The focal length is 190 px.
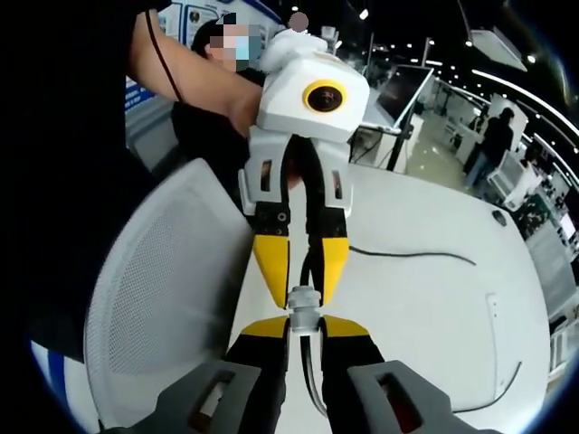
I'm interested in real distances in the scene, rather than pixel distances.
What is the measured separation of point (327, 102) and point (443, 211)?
569mm

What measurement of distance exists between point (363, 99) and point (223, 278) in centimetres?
33.4

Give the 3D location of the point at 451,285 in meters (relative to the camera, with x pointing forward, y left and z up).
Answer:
(0.307, -0.341, -0.135)

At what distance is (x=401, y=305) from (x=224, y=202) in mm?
379

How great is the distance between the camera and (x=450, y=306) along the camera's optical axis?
273 millimetres

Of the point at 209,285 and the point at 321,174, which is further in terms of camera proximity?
the point at 209,285

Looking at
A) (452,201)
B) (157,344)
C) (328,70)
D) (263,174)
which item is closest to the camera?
(328,70)

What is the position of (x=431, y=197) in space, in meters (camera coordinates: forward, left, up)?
(0.510, -0.432, 0.087)

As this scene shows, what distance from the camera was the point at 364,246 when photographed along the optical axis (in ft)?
1.206

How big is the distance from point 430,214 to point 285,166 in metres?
0.502

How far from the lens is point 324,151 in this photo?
0.145m

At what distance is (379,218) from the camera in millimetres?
424

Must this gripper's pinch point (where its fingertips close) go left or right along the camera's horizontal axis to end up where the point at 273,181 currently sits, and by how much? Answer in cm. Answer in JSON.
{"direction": "left", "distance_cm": 2.0}

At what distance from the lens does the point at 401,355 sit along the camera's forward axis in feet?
0.729

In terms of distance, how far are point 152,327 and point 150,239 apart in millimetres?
127

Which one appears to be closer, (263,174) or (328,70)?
(328,70)

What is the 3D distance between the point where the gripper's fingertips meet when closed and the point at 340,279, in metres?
0.206

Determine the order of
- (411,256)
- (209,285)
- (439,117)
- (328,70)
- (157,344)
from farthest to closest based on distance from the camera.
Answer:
(439,117), (411,256), (209,285), (157,344), (328,70)

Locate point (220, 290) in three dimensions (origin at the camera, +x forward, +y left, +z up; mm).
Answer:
(302, 136, -116)

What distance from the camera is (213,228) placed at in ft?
1.087

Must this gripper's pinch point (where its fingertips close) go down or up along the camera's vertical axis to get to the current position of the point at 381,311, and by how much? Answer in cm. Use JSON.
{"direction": "down", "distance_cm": 8.5}

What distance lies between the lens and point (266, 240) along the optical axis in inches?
4.57

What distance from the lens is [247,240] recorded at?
0.394 m

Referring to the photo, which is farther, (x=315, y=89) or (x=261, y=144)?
(x=261, y=144)

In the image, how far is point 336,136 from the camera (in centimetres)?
13.6

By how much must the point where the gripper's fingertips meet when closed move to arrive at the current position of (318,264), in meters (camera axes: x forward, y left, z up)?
(0.003, -0.010, 0.034)

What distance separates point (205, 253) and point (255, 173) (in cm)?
24.2
